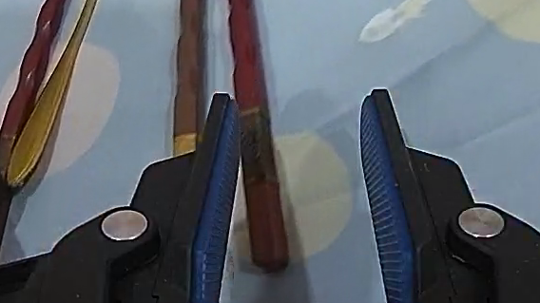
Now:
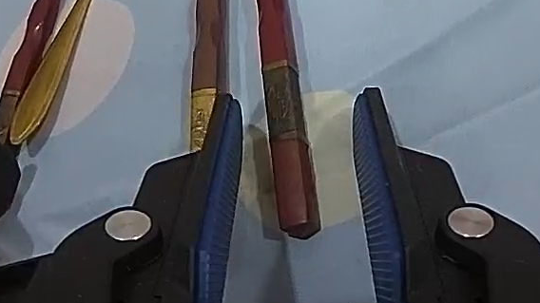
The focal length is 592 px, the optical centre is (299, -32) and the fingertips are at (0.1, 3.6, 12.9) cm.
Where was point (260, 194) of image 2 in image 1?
[237, 226]
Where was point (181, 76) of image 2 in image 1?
[163, 122]
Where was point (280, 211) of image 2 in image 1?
[254, 247]
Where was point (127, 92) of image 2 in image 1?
[114, 136]
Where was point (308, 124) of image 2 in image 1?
[280, 165]
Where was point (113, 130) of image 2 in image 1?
[101, 171]
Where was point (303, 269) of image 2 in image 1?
[275, 300]
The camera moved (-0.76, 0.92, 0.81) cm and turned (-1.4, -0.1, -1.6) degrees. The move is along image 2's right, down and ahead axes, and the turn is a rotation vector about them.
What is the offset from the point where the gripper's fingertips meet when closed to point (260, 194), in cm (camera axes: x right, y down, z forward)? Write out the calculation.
In image 1: (237, 226)
Lens distortion: too large to triangulate
Depth ≈ 12.2 cm
Right of the camera ≈ -0.8 cm
Down from the camera ≈ 4.9 cm
From the fingertips = (right, down, depth) - fingertips = (-0.8, 4.9, 12.2) - (0.1, 3.6, 12.9) = (-0.9, 1.3, -0.7) cm
Between the fingers? maybe
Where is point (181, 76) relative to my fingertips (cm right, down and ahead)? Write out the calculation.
In image 1: (163, 122)
Lens distortion: too large to triangulate
Depth ≈ 14.7 cm
Right of the camera = (x - centre x) * depth / focal length = (181 - 299) * 14.7 / 592 = -2.9 cm
Down from the camera = (y - centre y) * depth / focal length = (76 - (-32)) * 14.7 / 592 = 2.7 cm
From the fingertips = (right, down, depth) - fingertips = (-2.9, 2.7, 14.7) - (0.1, 3.6, 12.9) = (-3.0, -0.9, 1.8) cm
Between the fingers? no
